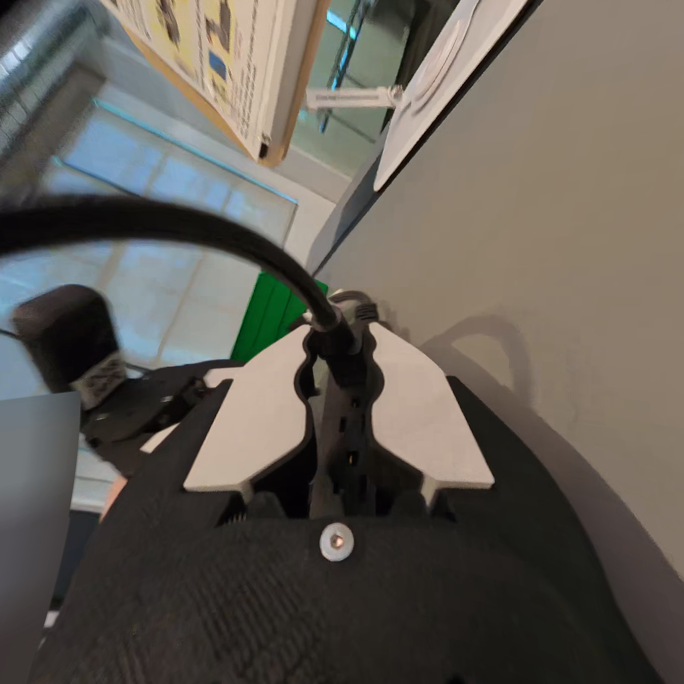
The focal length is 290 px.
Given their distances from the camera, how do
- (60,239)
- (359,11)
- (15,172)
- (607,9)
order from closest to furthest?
1. (60,239)
2. (607,9)
3. (15,172)
4. (359,11)

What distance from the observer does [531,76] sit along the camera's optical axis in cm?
15.8

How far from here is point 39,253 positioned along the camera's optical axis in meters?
2.416

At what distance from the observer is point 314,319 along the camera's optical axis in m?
0.123

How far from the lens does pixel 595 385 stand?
84 millimetres

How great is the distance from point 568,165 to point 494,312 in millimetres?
65

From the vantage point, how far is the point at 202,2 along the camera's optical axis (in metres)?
0.252

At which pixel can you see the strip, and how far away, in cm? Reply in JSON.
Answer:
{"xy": [343, 426], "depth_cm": 14.8}

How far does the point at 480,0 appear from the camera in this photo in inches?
9.87

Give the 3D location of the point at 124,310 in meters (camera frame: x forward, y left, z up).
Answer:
(2.576, 1.952, 0.283)

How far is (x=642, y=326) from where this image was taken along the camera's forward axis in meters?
0.078

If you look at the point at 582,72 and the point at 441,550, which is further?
the point at 582,72

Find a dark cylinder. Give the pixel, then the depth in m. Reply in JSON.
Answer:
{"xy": [66, 332], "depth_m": 0.166}

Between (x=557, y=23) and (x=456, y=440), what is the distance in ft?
0.745

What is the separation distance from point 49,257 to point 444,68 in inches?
133.90

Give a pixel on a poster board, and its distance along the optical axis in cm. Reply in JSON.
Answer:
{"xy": [229, 66], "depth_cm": 28.5}

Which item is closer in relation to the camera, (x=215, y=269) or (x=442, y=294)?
(x=442, y=294)

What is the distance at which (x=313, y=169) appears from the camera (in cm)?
312.9

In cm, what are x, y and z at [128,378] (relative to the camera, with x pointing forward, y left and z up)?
(23.1, 17.2, -3.0)

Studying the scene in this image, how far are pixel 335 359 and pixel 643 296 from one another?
108 mm
